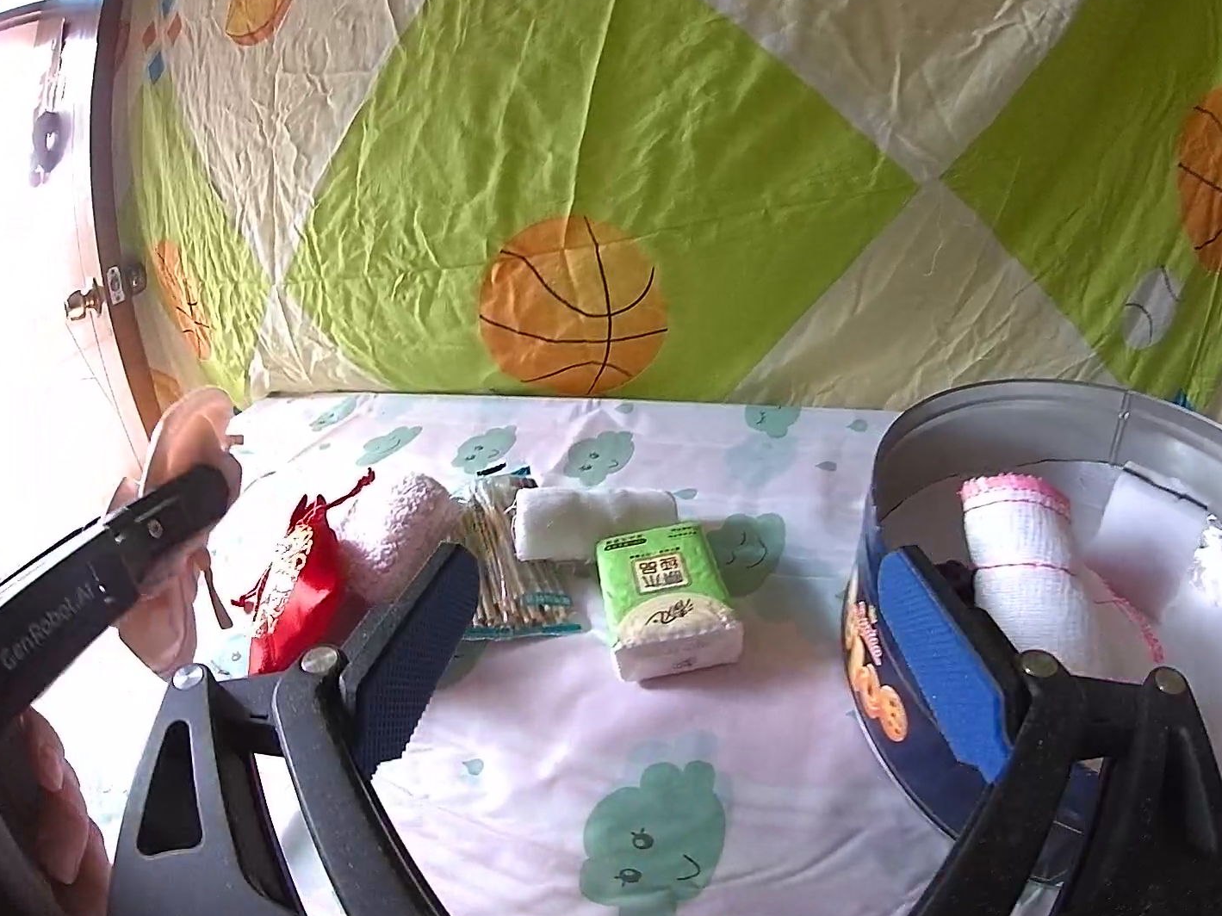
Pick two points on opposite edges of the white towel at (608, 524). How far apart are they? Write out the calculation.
Real span ≈ 7.1 cm
Opposite edges: (514, 523), (666, 525)
Span in pixels = √((666 - 514)² + (525 - 523)²) = 152 px
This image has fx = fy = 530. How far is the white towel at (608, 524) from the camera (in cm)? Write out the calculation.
Distance = focal length · real span / span in pixels = 530 · 7.1 / 152 = 24.8 cm
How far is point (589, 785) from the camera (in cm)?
14.4
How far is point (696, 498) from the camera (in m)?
0.30
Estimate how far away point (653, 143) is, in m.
0.30
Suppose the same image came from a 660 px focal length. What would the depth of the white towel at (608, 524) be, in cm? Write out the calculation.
Distance = focal length · real span / span in pixels = 660 · 7.1 / 152 = 30.8 cm
